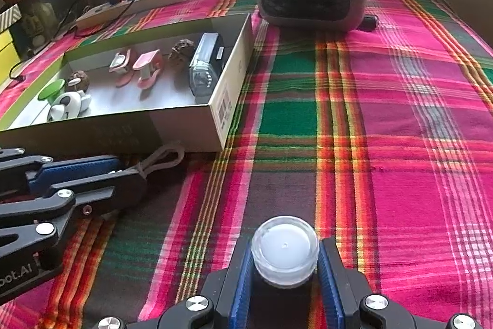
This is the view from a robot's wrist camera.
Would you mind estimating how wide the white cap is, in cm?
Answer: 2.6 cm.
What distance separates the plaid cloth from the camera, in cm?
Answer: 17.5 cm.
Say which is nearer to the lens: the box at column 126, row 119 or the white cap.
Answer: The white cap.
